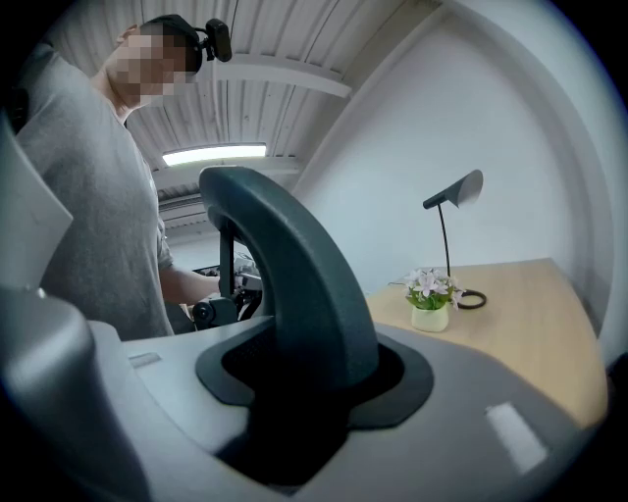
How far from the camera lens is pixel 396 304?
0.616 m

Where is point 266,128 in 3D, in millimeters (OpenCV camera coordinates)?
(-694, -1652, 1694)

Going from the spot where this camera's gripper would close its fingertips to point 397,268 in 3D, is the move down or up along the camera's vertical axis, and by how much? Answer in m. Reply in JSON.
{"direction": "down", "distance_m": 0.149}

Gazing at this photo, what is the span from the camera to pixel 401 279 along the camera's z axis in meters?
0.938

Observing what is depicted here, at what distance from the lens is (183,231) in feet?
11.921

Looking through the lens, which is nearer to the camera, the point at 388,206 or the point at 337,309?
the point at 337,309

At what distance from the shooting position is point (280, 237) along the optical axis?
0.069 meters

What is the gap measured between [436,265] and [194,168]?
324.8cm

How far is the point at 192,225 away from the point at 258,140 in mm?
3592

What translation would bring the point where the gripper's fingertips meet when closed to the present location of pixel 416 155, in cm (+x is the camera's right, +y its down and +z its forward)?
(79.2, -77.1, 81.5)

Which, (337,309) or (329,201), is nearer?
(337,309)

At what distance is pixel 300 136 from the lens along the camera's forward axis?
2.029 m

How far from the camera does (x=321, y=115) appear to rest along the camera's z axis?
1.612m

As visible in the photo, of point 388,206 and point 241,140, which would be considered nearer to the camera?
point 388,206

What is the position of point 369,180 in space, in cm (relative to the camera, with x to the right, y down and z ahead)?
(54.8, -68.2, 140.7)

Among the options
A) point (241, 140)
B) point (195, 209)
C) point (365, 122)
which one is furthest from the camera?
point (195, 209)

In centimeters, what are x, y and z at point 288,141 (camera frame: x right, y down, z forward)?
(-43.7, -169.6, 207.5)

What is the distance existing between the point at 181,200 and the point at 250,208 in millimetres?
3651

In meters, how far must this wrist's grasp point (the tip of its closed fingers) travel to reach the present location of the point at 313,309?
0.047

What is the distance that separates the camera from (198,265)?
151.07 inches

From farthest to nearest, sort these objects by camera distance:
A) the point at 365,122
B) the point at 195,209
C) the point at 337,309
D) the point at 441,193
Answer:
the point at 195,209 > the point at 365,122 > the point at 441,193 > the point at 337,309

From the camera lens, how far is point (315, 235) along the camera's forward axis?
0.226 feet

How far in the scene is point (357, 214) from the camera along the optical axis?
1.672m

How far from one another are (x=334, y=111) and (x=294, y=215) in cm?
210.7

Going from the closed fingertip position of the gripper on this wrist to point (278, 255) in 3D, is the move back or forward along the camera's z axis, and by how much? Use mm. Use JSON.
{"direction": "back", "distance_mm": 36}

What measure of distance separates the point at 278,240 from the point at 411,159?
1.384 metres

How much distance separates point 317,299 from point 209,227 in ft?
16.891
